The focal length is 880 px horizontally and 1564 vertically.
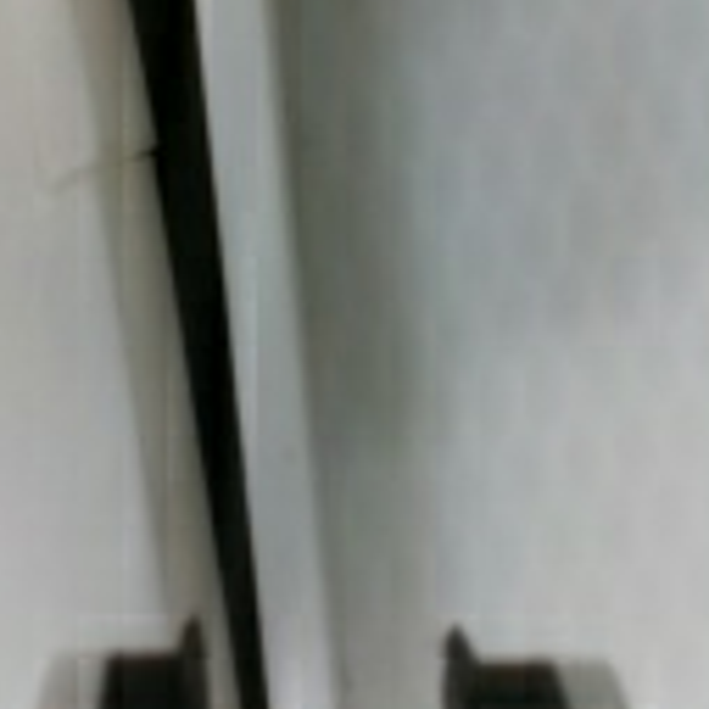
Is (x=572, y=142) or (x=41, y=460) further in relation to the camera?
(x=572, y=142)

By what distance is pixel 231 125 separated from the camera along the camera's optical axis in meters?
0.108

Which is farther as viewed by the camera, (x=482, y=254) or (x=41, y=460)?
(x=482, y=254)

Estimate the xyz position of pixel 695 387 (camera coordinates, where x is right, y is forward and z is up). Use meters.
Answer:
(0.043, 0.118, -0.002)

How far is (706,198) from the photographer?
0.115m

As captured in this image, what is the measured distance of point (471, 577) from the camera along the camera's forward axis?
0.119 m

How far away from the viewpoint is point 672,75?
0.114m

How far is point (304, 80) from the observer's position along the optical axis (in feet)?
0.369

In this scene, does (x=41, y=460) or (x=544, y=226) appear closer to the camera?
(x=41, y=460)

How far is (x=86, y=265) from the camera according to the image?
9.0cm

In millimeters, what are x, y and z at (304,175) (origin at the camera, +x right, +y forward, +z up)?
(-6, 114, 13)

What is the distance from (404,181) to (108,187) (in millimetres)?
40

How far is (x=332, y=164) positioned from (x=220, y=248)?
0.64 inches

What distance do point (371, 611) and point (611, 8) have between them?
53 mm

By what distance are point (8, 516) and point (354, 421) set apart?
4.5cm

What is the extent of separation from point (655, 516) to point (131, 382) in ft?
0.224

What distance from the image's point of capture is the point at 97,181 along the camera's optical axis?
0.090 meters

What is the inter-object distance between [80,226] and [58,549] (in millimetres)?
20

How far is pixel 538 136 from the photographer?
114mm

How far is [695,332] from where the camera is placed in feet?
0.384

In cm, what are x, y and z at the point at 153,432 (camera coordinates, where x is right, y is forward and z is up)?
(-2.2, 9.5, -0.5)
